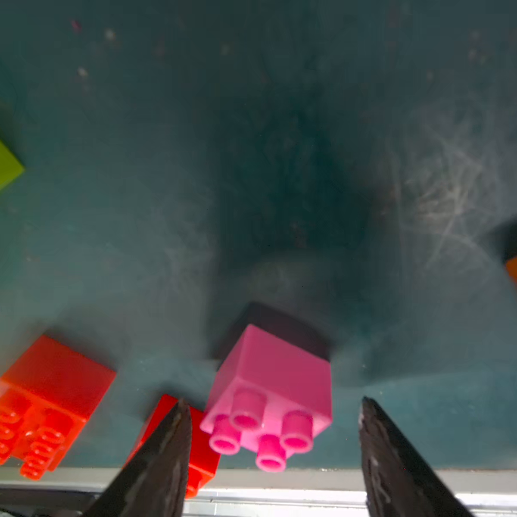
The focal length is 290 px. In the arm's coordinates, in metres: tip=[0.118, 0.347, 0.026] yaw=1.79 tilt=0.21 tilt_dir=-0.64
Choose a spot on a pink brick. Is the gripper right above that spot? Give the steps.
Pink brick: at (268, 384)
Spot straight below the gripper: (266, 420)
Error right in the image ≈ 0.001 m
Error up in the image ≈ 0.023 m
Image right, in the arm's axes = (cos(yaw), sin(yaw)) = (cos(1.79), sin(1.79)) = (-0.217, 0.976)
Image up, in the arm's axes = (-sin(yaw), cos(yaw)) = (-0.976, -0.217)
Move = error right × image right + error up × image up = 0.001 × (-0.217, 0.976) + 0.023 × (-0.976, -0.217) = (-0.023, -0.004) m
Target = tip + move = (0.118, 0.347) + (-0.023, -0.004) = (0.095, 0.343) m
Distance to move = √((-0.023)² + (-0.004)²) = 0.023 m
Lined up (within 0.02 m)? 0.023 ≥ 0.02, so no
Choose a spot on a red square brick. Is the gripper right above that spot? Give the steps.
Red square brick: at (203, 467)
Spot straight below the gripper: (266, 420)
Error right in the image ≈ -0.023 m
Error up in the image ≈ -0.029 m
Image right, in the arm's axes = (cos(yaw), sin(yaw)) = (cos(1.79), sin(1.79)) = (-0.217, 0.976)
Image up, in the arm's axes = (-sin(yaw), cos(yaw)) = (-0.976, -0.217)
Move = error right × image right + error up × image up = -0.023 × (-0.217, 0.976) + (-0.029) × (-0.976, -0.217) = (0.033, -0.016) m
Target = tip + move = (0.118, 0.347) + (0.033, -0.016) = (0.151, 0.331) m
Distance to move = √(0.033² + (-0.016)²) = 0.037 m
Lined up (within 0.02 m)? 0.037 ≥ 0.02, so no
